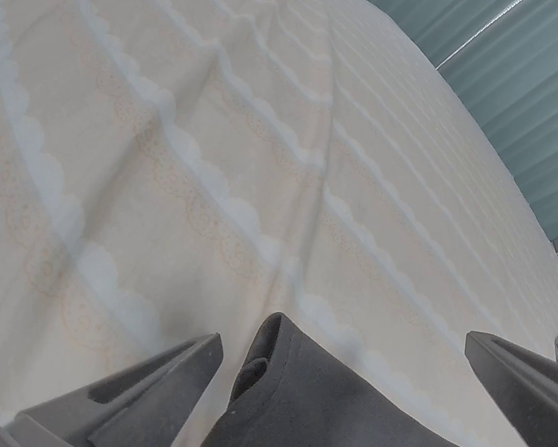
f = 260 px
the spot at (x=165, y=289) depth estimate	12.1 cm
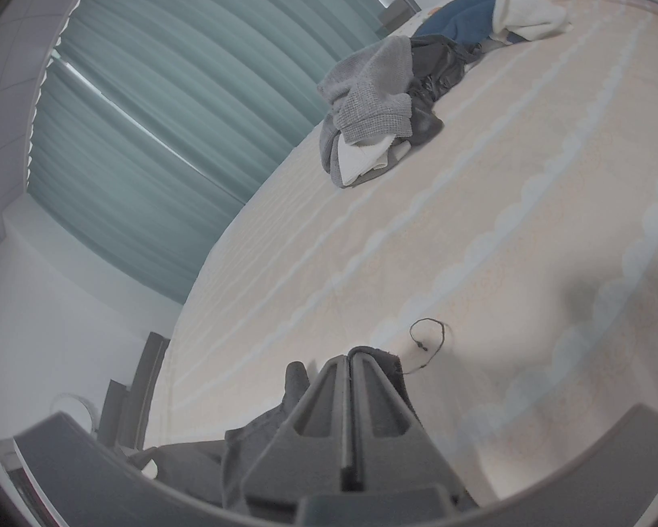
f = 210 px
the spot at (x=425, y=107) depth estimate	20.0 cm
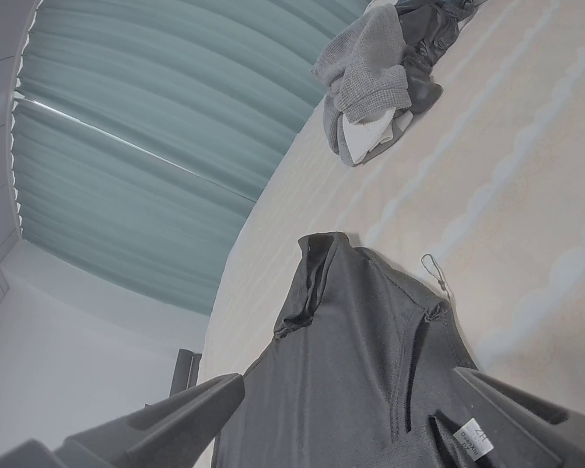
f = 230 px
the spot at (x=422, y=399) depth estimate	10.0 cm
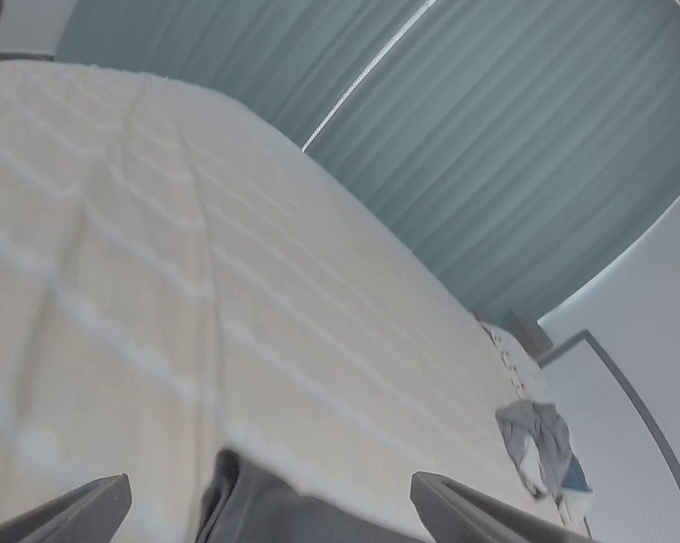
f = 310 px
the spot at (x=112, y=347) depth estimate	13.7 cm
